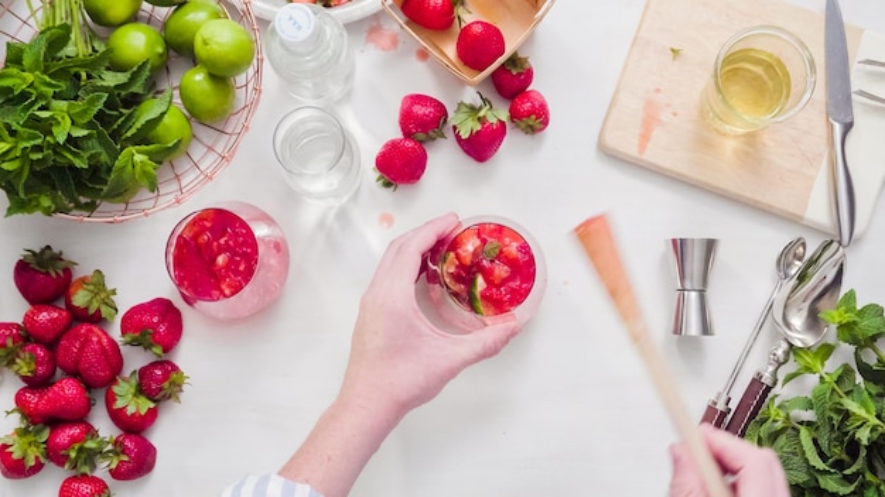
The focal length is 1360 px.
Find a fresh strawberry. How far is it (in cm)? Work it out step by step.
Pixel: (54, 401)
Edges: (16, 405), (91, 398)
Span in pixels = √((91 − 16)² + (405 − 398)²) = 75 px
Real span ≈ 5.9 cm
Depth = focal length × real span / span in pixels = 1360 × 5.9 / 75 = 107.0 cm
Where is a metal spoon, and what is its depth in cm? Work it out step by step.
Pixel: (795, 325)
Edges: (735, 434), (840, 244)
Span in pixels = √((840 − 735)² + (434 − 244)²) = 217 px
Real span ≈ 16.8 cm
Depth = focal length × real span / span in pixels = 1360 × 16.8 / 217 = 105.3 cm
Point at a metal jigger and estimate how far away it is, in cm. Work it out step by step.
Pixel: (692, 285)
Edges: (692, 239), (692, 335)
Span in pixels = 335 − 239 = 96 px
Real span ≈ 7.5 cm
Depth = focal length × real span / span in pixels = 1360 × 7.5 / 96 = 106.2 cm
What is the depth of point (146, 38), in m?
1.043
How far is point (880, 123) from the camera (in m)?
1.077
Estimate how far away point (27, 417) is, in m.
1.067
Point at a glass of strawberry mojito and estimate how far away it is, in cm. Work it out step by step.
Pixel: (228, 260)
Edges: (166, 257), (287, 263)
Span in pixels = √((287 − 166)² + (263 − 257)²) = 121 px
Real span ≈ 9.3 cm
Depth = focal length × real span / span in pixels = 1360 × 9.3 / 121 = 104.5 cm
